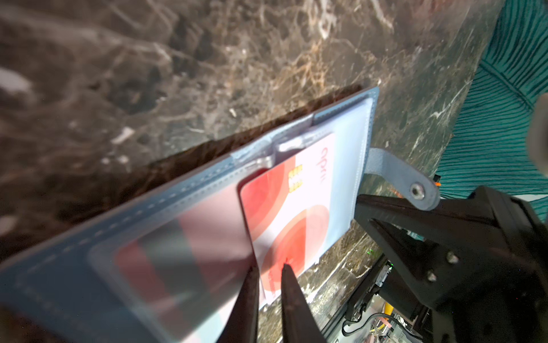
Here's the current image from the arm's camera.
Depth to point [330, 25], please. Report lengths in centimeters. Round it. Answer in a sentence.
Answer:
The camera is separated from point [330, 25] by 8 cm.
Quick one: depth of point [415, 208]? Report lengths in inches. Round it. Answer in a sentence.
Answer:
Measured from the camera, point [415, 208] is 5 in away.
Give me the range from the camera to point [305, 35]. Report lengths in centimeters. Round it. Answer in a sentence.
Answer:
Point [305, 35] has a depth from the camera of 8 cm.
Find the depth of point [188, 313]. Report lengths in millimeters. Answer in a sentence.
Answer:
Along the camera's viewing axis, point [188, 313] is 76 mm out.
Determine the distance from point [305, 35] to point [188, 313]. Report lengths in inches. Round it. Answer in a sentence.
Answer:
The straight-line distance between point [305, 35] and point [188, 313] is 4 in.
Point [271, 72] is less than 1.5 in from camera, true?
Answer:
no
